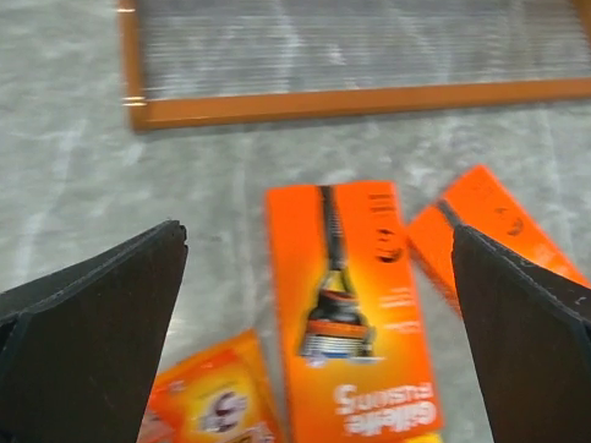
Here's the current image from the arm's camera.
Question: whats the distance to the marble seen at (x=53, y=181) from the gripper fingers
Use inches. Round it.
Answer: around 10 inches

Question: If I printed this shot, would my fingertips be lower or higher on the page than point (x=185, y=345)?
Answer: higher

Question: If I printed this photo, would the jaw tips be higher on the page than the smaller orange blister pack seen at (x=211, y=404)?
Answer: yes

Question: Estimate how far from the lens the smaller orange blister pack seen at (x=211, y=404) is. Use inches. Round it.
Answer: around 11 inches

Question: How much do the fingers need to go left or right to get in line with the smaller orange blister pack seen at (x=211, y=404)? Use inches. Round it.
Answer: 3 inches to the left

